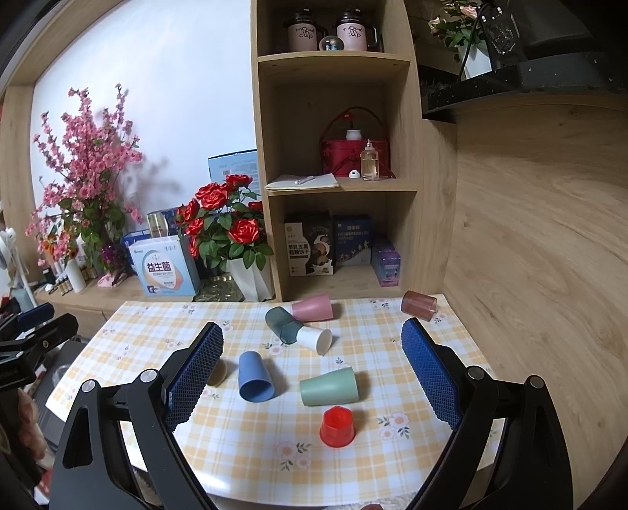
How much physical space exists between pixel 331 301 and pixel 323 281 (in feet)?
0.545

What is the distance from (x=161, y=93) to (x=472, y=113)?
123.7 centimetres

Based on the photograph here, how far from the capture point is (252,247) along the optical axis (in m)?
0.671

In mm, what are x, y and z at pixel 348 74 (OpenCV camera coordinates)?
(125, -608, 611)

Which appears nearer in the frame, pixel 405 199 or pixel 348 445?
pixel 348 445

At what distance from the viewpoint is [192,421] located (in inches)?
14.71

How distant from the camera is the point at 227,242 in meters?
0.641

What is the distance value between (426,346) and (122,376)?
2.362 feet

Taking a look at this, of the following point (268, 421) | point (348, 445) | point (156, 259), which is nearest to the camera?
point (348, 445)

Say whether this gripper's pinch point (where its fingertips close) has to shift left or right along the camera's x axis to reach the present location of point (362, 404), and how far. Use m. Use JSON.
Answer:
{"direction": "right", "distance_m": 0.104}

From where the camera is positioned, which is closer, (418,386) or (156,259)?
(418,386)

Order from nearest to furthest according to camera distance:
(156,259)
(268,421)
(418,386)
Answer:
(268,421) → (418,386) → (156,259)

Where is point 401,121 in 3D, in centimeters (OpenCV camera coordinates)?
(28.7, -43.8, 63.1)

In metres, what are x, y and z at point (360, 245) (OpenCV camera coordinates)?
(0.209, -0.064, 0.984)

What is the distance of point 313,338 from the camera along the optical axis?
0.536 m

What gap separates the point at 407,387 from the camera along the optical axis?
43.6 cm

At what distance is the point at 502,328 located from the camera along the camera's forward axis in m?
0.404

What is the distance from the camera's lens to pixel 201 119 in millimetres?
851

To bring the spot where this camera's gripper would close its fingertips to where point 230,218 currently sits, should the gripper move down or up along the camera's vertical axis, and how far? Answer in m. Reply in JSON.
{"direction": "up", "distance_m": 0.147}

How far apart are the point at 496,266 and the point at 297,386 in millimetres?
524

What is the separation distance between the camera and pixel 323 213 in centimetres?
96.4

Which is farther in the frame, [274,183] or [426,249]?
[426,249]

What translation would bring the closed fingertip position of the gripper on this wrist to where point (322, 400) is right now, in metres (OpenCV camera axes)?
(0.023, 0.225, 0.273)

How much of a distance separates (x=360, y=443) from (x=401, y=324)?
1.214ft

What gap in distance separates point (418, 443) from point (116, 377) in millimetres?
734

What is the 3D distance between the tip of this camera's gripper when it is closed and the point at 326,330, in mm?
441

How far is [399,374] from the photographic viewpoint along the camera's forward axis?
472 mm
